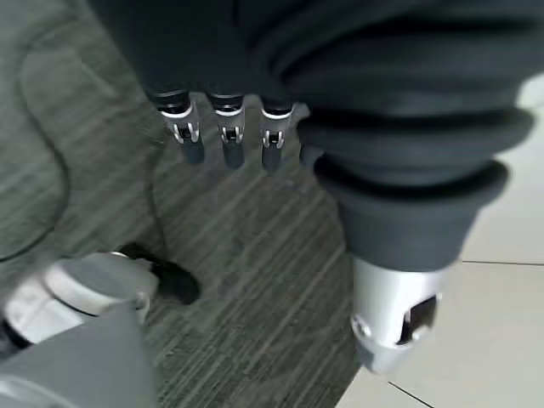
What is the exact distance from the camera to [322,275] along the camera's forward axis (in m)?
0.71

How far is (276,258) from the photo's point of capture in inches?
26.24

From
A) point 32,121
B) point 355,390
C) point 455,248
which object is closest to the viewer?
point 455,248

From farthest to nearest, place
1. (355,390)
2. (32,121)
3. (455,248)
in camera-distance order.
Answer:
1. (355,390)
2. (32,121)
3. (455,248)

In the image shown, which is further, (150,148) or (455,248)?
(150,148)

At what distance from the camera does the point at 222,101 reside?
0.12 metres

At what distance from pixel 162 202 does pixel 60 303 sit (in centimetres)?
41.5

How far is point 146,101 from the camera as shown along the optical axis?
593 millimetres

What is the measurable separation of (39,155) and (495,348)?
0.98m

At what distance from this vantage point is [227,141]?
166mm

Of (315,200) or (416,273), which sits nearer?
(416,273)

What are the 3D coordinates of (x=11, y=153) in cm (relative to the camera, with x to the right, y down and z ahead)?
(-50.5, -12.6, 49.3)

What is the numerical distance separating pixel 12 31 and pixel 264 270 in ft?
2.41

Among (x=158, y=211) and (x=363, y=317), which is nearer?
(x=363, y=317)

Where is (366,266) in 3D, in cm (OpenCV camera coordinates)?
(2.2, 1.1, 6.3)

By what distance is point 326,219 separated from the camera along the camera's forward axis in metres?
0.74

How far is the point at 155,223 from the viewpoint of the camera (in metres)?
0.57

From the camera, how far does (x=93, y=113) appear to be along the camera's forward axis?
55.2cm

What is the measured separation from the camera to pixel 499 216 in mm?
594

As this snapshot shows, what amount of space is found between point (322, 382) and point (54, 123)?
843 mm

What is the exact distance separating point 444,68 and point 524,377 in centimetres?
65.7

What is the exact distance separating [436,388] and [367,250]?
67.0cm

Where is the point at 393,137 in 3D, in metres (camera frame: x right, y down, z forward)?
(0.021, -0.015, 0.047)
